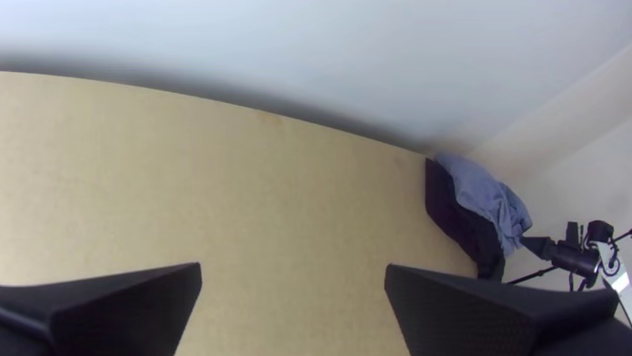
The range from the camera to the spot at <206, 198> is 35.3 centimeters.
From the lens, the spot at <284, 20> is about 45.7 centimeters away.
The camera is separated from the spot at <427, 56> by 60.0 centimeters.
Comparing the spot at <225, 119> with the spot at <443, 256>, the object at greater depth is the spot at <443, 256>.
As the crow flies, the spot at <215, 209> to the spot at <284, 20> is 31.6 centimeters.
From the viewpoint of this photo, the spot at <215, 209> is 35.4 centimeters away.
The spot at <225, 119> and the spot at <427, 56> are 44.1 centimeters apart.
